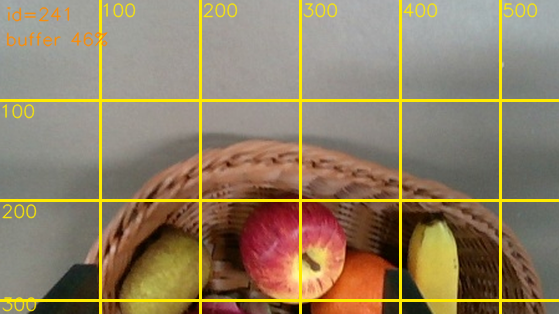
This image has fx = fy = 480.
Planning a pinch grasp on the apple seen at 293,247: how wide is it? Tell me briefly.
About 2.9 in across.
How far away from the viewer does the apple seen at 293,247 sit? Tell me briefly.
12.2 in from the camera.
